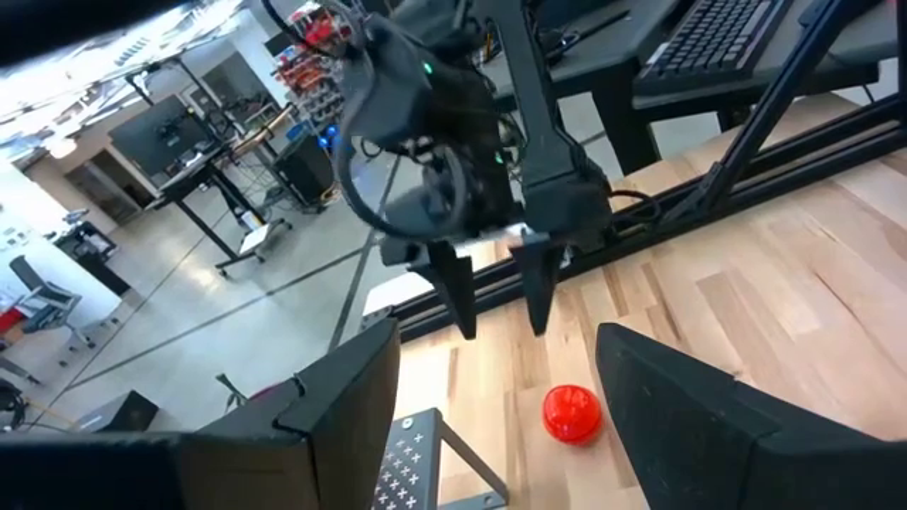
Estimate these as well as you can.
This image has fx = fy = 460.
the red ball near (571, 408) physical width = 5.1 centimetres
